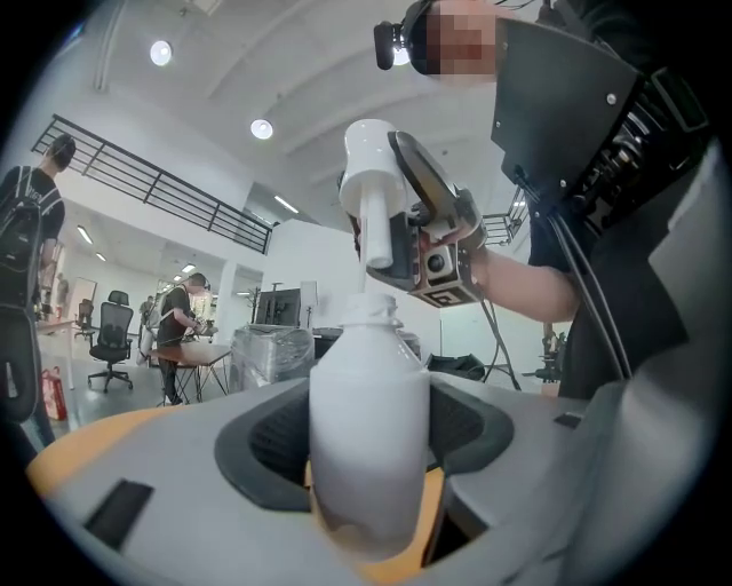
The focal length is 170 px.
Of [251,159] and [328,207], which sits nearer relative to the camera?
[251,159]

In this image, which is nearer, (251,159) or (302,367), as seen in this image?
(302,367)

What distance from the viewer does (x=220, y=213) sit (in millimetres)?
4117

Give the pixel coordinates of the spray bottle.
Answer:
(368, 422)

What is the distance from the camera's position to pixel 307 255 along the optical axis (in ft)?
14.842

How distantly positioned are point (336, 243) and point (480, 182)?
265.44 inches

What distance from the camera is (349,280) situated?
3782 millimetres

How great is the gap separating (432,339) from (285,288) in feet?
13.211

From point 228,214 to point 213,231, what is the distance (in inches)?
33.34

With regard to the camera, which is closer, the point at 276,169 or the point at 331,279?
the point at 331,279

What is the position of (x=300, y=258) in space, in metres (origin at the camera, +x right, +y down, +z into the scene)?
(-1.839, -0.895, 4.628)

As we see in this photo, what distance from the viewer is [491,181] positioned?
5.483 metres

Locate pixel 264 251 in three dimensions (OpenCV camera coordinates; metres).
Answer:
(-3.615, -1.386, 5.584)

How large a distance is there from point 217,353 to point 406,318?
3037 millimetres

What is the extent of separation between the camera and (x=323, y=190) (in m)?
7.467

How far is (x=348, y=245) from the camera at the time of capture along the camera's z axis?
398.6cm

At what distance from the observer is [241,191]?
4687 mm

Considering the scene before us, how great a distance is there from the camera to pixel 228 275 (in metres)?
4.379
